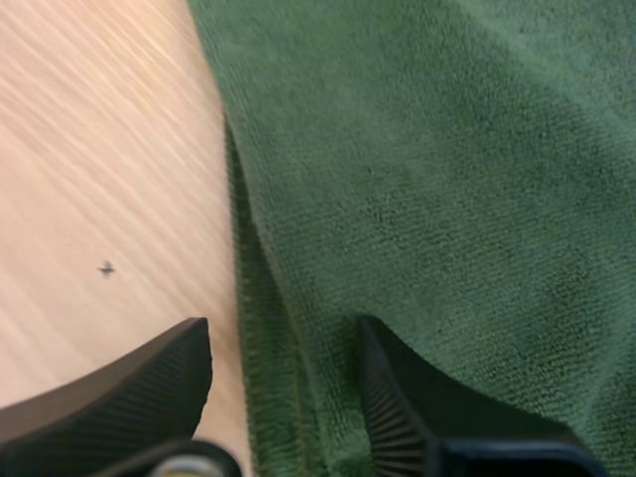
Query: From this vantage point, how far off is the point at <372, 174>? Answer in a sentence.
Result: The camera is 12.7 centimetres from the point at <372, 174>.
Query: From this vantage point, how far off is the point at <193, 124>? Answer in a sentence.
Result: The camera is 13.9 centimetres from the point at <193, 124>.
Query: From this vantage point, how far off is the point at <600, 413>? Answer in a sentence.
Result: The camera is 12.5 centimetres from the point at <600, 413>.
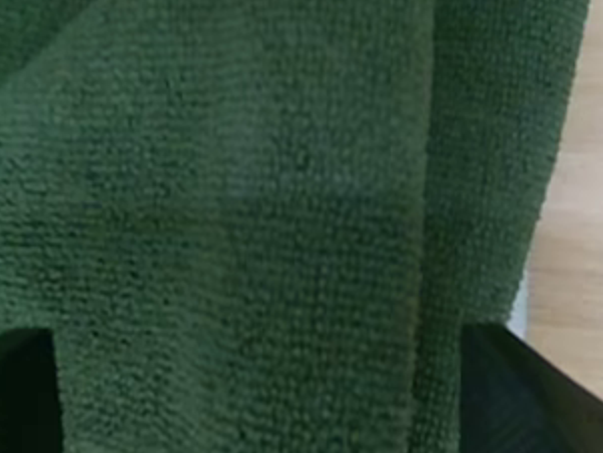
Query: From this vantage point, how far off is the point at <535, 39>? Answer in a sentence.
Result: The camera is 14.6 centimetres from the point at <535, 39>.
Query: From this vantage point, how far off is the point at <545, 237>? Answer in a sentence.
Result: The camera is 16.0 centimetres from the point at <545, 237>.
Query: From this vantage point, how far off is the point at <189, 341>? Answer in a sentence.
Result: The camera is 12.6 centimetres from the point at <189, 341>.
